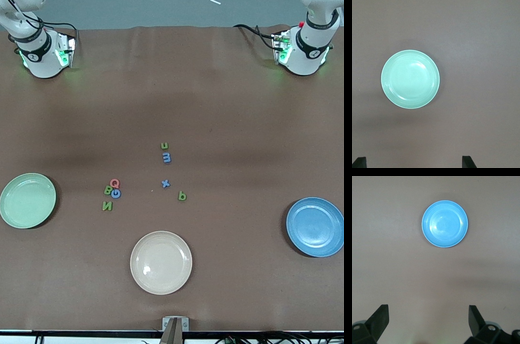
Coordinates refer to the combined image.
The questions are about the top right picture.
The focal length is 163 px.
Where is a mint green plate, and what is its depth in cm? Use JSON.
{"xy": [410, 79], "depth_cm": 56.8}
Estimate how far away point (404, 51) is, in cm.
53.0
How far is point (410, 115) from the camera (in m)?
0.597
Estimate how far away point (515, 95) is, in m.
0.573
